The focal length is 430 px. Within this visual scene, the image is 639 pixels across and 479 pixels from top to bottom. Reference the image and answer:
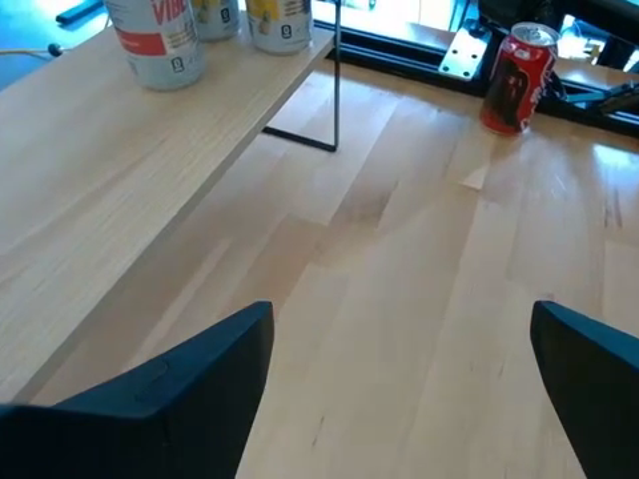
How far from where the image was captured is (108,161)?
303 mm

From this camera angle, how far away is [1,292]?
239 mm

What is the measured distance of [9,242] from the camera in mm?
261

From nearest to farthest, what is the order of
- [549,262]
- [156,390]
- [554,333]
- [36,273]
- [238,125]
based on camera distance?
[156,390] → [554,333] → [36,273] → [238,125] → [549,262]

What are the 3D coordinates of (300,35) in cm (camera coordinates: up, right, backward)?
(17.7, -1.6, -37.8)

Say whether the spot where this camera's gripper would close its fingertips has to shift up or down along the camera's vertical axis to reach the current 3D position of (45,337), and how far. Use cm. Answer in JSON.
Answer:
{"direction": "down", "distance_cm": 2.8}

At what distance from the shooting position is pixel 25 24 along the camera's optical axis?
242.8 cm

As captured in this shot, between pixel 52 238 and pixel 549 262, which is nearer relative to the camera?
pixel 52 238

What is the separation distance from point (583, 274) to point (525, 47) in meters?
0.258

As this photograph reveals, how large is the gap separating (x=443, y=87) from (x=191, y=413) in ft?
2.076

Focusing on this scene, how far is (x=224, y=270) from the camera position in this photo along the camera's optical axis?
16.59 inches

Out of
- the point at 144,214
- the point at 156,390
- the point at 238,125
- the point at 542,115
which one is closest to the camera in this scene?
the point at 156,390

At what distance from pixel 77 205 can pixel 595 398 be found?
0.950ft

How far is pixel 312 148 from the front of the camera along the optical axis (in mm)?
535

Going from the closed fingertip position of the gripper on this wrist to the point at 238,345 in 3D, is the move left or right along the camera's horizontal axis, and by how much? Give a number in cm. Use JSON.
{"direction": "left", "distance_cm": 3.6}

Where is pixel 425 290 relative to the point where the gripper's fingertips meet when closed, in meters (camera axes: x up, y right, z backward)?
(-0.029, 0.081, -0.295)

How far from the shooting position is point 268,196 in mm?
484

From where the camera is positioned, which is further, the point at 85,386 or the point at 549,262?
the point at 549,262

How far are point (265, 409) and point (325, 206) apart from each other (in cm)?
22.0

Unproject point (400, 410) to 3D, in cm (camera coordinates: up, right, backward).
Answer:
(-13.5, 6.4, -33.4)

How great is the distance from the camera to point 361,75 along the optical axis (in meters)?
0.637

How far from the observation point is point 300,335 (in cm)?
37.7

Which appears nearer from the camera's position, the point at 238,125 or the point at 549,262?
the point at 238,125

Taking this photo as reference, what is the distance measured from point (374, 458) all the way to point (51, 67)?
15.98 inches

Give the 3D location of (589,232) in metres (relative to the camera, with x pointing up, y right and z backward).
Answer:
(0.008, 0.295, -0.444)

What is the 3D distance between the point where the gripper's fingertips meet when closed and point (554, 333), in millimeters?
36

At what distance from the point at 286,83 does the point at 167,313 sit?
0.226 m
